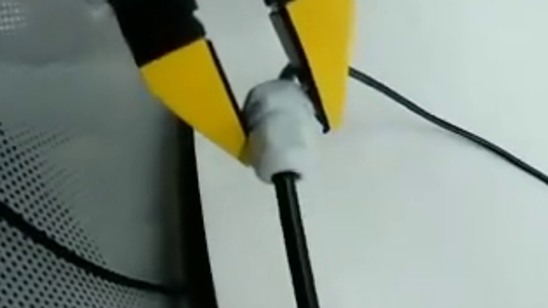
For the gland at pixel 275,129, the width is 2.3 cm.
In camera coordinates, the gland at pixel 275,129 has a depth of 10.7 cm.
